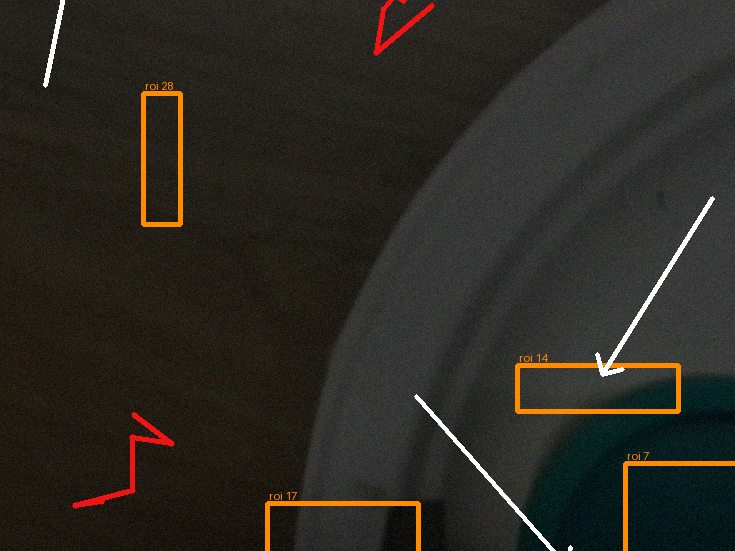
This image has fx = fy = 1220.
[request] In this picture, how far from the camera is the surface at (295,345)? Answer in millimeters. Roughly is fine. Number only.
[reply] 205
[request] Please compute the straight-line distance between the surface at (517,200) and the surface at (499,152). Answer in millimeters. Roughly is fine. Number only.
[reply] 8
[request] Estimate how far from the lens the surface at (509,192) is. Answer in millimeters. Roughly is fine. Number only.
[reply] 184
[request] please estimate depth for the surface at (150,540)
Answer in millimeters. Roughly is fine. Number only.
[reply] 209
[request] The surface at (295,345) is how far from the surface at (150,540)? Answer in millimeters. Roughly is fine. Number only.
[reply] 42
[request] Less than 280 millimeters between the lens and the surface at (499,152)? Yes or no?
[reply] Yes
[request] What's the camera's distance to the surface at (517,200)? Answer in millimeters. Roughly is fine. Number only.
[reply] 184
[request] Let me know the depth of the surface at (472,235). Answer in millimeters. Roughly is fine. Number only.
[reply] 184
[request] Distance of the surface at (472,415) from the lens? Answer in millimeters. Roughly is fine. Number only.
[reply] 189
